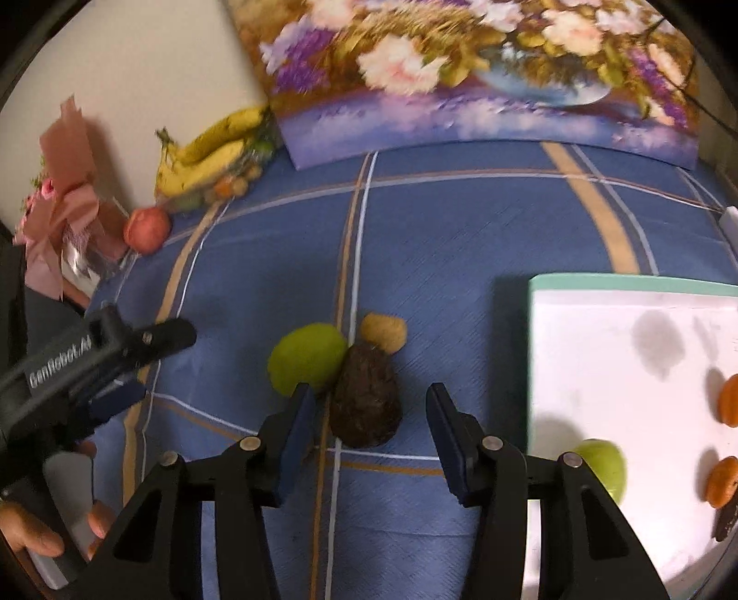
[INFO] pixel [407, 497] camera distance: 13 centimeters.
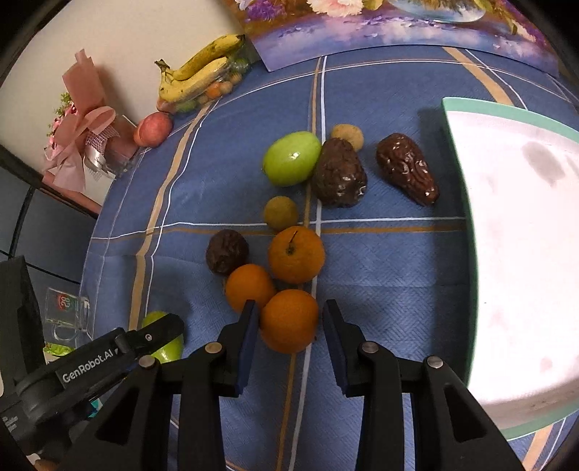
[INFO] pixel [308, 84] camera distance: 22 centimeters.
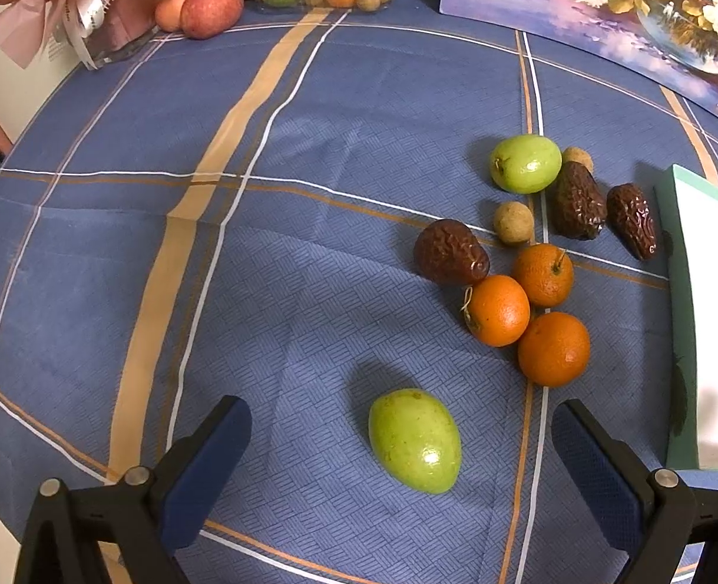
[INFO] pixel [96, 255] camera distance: 22 centimeters.
